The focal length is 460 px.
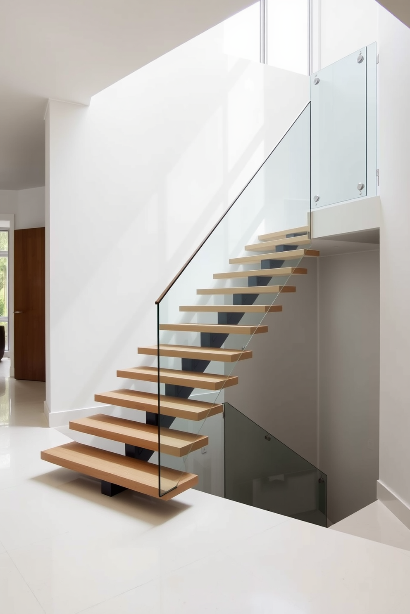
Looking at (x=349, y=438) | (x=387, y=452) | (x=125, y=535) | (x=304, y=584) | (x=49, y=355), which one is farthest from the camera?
(x=349, y=438)

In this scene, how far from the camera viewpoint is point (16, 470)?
3.49 metres

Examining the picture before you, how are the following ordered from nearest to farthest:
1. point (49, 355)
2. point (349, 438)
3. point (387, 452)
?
1. point (387, 452)
2. point (49, 355)
3. point (349, 438)

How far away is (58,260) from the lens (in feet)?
15.3

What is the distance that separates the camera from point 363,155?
14.9 feet

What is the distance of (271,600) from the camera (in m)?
1.95

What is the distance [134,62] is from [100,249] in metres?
1.82

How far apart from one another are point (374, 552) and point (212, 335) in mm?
1948

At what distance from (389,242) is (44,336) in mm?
5429

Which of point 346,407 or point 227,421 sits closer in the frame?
point 227,421

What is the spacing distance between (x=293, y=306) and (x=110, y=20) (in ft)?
15.0

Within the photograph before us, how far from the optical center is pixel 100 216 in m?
4.88

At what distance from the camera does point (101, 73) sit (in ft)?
13.3

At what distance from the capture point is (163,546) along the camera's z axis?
242 cm

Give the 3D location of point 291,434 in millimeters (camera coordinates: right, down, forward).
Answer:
(1264, 1870, 6801)

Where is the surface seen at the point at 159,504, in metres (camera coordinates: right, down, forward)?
(-0.29, 1.25, 2.94)

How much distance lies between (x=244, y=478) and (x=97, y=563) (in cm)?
308

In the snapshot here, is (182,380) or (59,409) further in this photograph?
(59,409)

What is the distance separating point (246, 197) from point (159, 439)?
8.62 feet

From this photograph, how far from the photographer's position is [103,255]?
4.91 meters

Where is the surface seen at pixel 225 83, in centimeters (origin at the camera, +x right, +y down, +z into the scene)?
(26, -283, 586)

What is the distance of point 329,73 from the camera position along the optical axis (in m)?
4.88

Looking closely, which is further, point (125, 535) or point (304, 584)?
point (125, 535)
